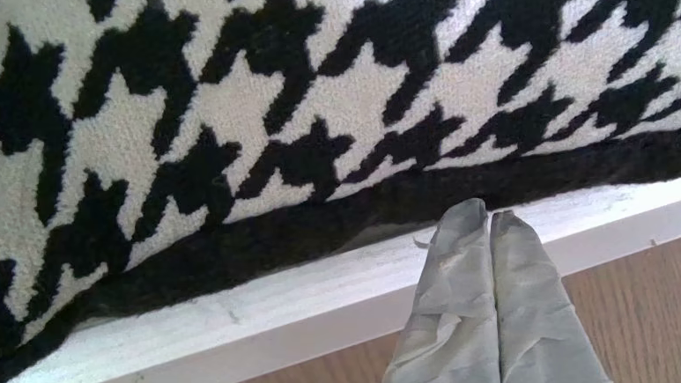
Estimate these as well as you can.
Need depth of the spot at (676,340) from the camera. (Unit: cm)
24.1 cm
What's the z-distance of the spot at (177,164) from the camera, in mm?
111 mm
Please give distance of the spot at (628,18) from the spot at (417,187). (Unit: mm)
55 mm
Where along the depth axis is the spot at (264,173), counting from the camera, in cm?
11.9 cm
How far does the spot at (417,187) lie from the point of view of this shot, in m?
0.130 m
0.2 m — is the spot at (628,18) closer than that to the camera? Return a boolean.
True
